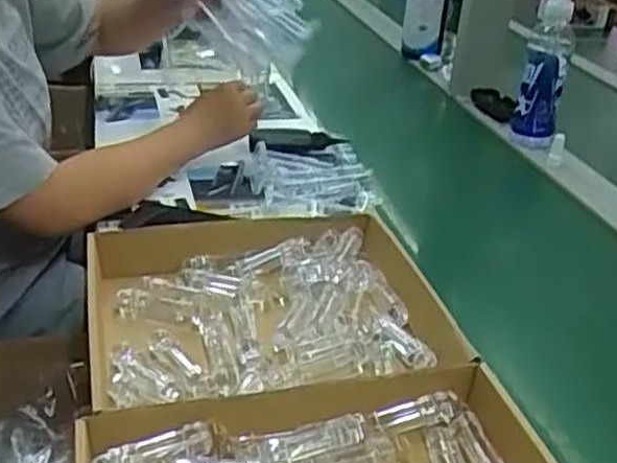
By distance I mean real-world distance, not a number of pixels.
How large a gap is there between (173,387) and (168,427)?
7.5 cm

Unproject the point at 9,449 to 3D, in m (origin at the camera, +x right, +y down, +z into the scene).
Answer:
(-0.326, 0.238, 0.828)

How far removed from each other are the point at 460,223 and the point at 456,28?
382 millimetres

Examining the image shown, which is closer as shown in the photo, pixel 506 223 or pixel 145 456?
pixel 145 456

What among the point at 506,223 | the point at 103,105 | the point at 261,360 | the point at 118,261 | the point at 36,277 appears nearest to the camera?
the point at 261,360

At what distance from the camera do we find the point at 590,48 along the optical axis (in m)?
2.084

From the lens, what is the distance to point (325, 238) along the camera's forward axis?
0.808 m

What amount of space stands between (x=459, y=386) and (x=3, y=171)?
523 millimetres

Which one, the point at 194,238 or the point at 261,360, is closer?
the point at 261,360

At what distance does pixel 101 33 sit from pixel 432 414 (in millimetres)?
871

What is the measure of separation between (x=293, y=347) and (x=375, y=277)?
149mm

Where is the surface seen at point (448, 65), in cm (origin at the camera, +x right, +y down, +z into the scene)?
(28.5, -33.8, 153.4)

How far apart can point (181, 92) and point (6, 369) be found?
2.048ft

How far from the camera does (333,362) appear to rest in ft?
2.168

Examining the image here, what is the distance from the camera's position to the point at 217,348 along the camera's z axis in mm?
693

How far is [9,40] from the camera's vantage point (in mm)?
971

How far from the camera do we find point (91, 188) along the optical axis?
1.003 meters

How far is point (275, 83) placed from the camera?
1.378m

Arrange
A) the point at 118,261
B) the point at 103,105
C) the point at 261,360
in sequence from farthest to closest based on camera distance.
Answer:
1. the point at 103,105
2. the point at 118,261
3. the point at 261,360

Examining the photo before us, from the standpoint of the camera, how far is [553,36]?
1.156m

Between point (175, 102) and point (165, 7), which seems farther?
point (175, 102)

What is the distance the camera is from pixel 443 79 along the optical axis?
1568 mm

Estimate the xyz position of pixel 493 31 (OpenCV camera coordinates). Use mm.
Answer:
(358, -386, 1454)
